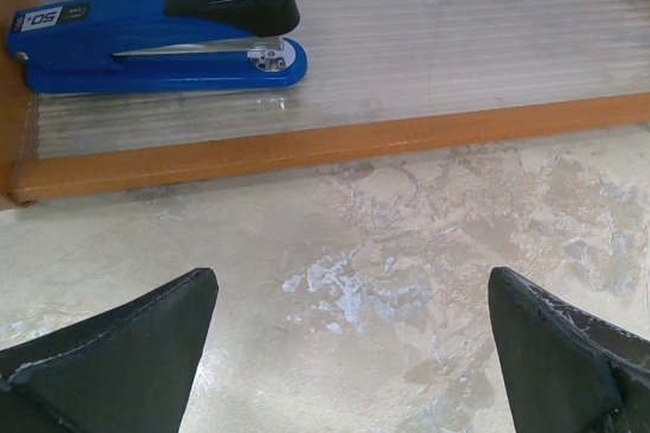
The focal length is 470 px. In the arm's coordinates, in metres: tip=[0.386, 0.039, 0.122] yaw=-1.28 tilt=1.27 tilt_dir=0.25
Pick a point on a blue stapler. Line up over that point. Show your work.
Blue stapler: pixel (155, 31)
Where the gripper would land: (328, 333)
Error right in the picture ≈ -0.101 m
Error up in the picture ≈ 0.142 m
Picture right, in the arm's axes = (cos(yaw), sin(yaw)) = (cos(-1.28), sin(-1.28)) = (0.287, -0.958)
Picture up, in the arm's axes = (-sin(yaw), cos(yaw)) = (0.958, 0.287)
Move = error right × picture right + error up × picture up = -0.101 × (0.287, -0.958) + 0.142 × (0.958, 0.287) = (0.107, 0.138) m
Target = tip + move = (0.386, 0.039) + (0.107, 0.138) = (0.493, 0.177) m
Distance to move = √(0.107² + 0.138²) = 0.175 m
Lined up before the move (within 0.02 m)? 0.175 ≥ 0.02, so no
